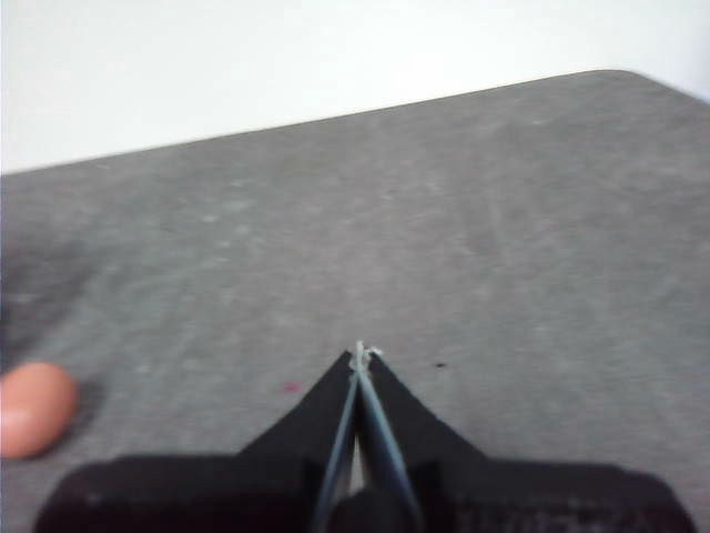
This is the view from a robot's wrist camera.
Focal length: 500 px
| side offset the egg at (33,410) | 177 millimetres to the left |
